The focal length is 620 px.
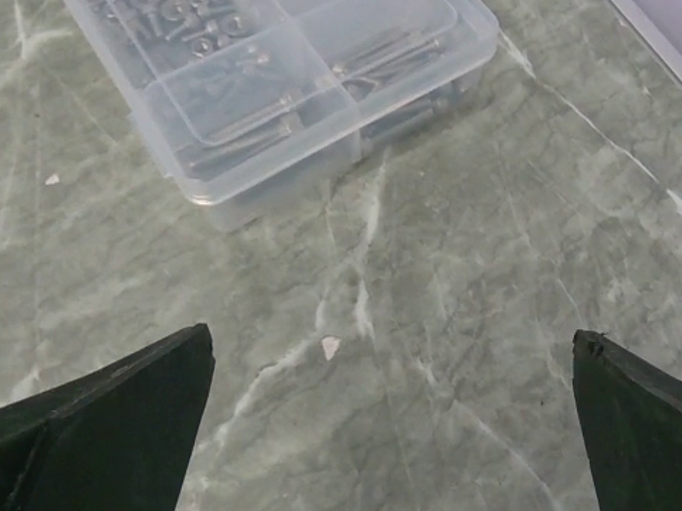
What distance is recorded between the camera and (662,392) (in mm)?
95

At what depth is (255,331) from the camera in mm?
233

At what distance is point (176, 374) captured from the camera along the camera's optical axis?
0.133 metres

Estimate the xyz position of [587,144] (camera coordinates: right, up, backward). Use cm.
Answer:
(10.8, 4.9, -26.0)

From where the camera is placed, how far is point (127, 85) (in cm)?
23.7

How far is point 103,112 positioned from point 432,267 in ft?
0.515

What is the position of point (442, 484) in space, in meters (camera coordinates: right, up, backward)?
(0.035, -0.078, -0.207)

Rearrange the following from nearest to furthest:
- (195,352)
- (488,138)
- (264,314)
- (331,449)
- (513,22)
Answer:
(195,352) < (331,449) < (264,314) < (488,138) < (513,22)

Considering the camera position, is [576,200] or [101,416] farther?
[576,200]

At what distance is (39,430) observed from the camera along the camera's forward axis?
0.090m

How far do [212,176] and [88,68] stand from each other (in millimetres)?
111

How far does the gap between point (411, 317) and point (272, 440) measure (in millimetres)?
67

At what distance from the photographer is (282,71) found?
23.2cm

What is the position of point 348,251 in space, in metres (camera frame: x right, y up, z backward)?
(0.004, 0.001, -0.244)

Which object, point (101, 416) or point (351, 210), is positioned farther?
point (351, 210)

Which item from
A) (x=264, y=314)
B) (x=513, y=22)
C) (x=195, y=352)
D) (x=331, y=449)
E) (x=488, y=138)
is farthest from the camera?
(x=513, y=22)

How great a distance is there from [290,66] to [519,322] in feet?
0.423

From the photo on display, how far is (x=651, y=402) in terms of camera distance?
0.308ft

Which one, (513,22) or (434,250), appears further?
(513,22)

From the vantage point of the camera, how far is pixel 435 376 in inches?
8.74

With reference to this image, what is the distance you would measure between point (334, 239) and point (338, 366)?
52mm

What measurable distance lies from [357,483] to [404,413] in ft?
0.093

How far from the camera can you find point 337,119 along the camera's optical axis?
8.82 inches
